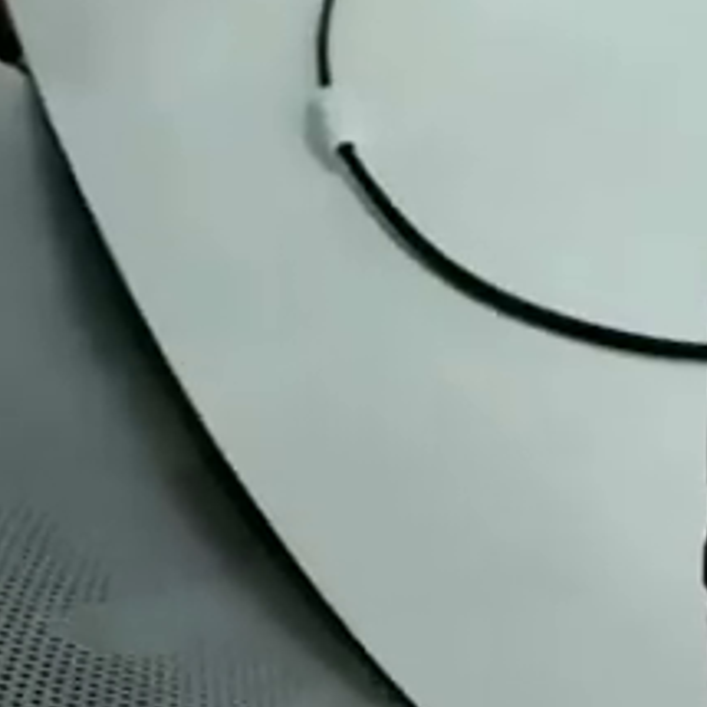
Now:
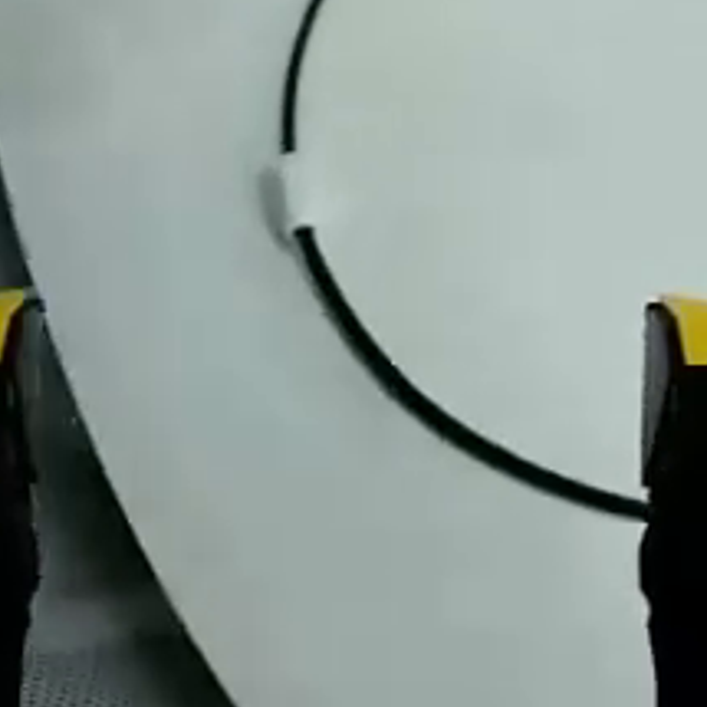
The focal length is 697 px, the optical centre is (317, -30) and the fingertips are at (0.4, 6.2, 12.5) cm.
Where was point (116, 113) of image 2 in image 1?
[160, 75]
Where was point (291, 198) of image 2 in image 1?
[331, 123]
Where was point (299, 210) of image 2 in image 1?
[340, 131]
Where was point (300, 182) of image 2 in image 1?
[339, 108]
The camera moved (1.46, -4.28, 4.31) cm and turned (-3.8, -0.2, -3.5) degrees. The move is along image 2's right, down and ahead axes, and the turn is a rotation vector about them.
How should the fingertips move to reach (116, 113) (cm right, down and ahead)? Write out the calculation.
Same point in image 1: (160, 75)
Lens distortion: small
Corrected for the turn = (160, 75) rotated by (3.8, 0.2, 3.5) degrees = (159, 18)
Shift in y = 18 − 113 = -95 px
Pixels from centre = 18 − (-30) = 48 px
Depth = (focal length × move down − pixels from centre × move ahead) / shift = (697 × (-4.28) − 48 × 4.31) / (-95) = (-2983.16 − 206.88) / (-95) = -3190.04 / (-95) = 33.6 cm
Right of the camera ≈ -10.1 cm
Down from the camera ≈ 7.2 cm
Offset = (right, down, depth) − fingertips = (-10.1, 7.2, 33.6) − (0.4, 6.2, 12.5) = (-10.5, 1.0, 21.1) cm
If I closed now, would that point be between the fingertips? no
